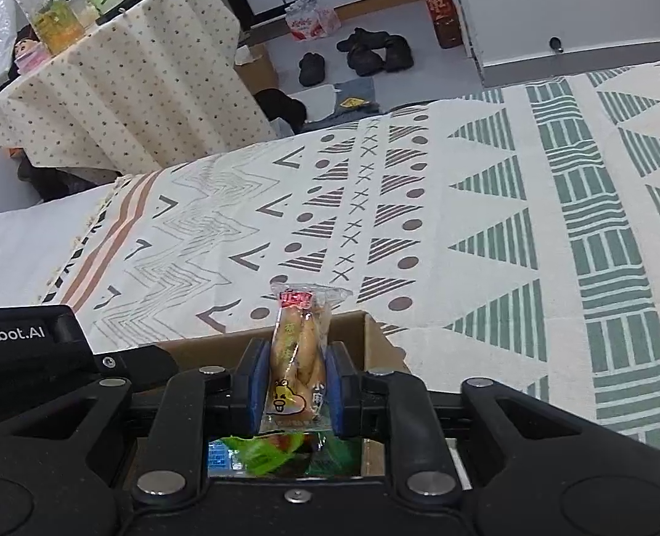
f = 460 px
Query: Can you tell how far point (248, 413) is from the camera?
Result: around 9.3 cm
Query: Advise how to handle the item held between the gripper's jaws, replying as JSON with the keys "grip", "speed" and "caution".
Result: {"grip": "gentle, from both sides", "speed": "slow", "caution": "avoid squeezing hard, as the wrapped contents could be crushed"}
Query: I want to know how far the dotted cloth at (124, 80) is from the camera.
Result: around 69.2 cm
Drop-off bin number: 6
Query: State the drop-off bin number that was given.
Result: Bin 6
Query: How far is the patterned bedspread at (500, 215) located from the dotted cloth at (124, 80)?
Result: around 65.9 cm
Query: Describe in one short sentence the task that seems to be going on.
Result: A gripper is moving a packaged snack into or out of a cardboard box.
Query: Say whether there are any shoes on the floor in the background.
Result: Yes, there are.
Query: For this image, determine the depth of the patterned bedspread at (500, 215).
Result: around 36.2 cm
